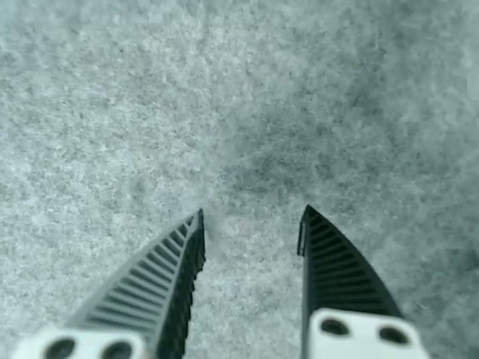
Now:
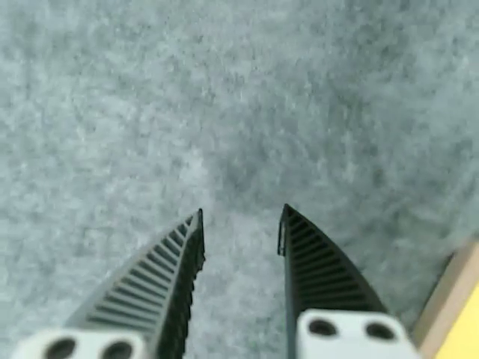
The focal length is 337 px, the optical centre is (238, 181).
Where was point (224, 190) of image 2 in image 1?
[383, 150]
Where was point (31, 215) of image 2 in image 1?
[189, 173]
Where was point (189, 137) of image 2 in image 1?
[354, 94]
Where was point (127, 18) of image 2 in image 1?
out of view
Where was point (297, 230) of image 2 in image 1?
on the gripper
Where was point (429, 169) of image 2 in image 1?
out of view
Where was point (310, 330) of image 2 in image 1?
on the gripper
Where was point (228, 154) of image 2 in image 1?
[392, 112]
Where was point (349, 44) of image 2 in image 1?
out of view
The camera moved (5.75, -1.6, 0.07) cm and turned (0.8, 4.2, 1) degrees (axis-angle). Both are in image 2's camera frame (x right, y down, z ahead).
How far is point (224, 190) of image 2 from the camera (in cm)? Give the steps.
Same point in image 1: (383, 150)
Lens distortion: small
Corrected for the turn = (383, 150) rotated by (-0.8, -4.2, -1) degrees = (354, 153)
Shift in x = 354 - 224 = 130 px
Pixels from centre = 354 - 238 = 116 px
Depth = (focal length · move right - pixels from centre · move ahead) / shift = (337 · 5.75 - 116 · 0.07) / 130 = (1937.75 - 8.12) / 130 = 1929.63 / 130 = 14.8 cm
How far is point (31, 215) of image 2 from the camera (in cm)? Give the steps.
Same point in image 1: (189, 173)
Lens distortion: small
Corrected for the turn = (189, 173) rotated by (-0.8, -4.2, -1) degrees = (163, 179)
Shift in x = 163 - 31 = 132 px
Pixels from centre = 163 - 238 = -75 px
Depth = (focal length · move right - pixels from centre · move ahead) / shift = (337 · 5.75 - (-75) · 0.07) / 132 = (1937.75 - (-5.25)) / 132 = 1943 / 132 = 14.7 cm
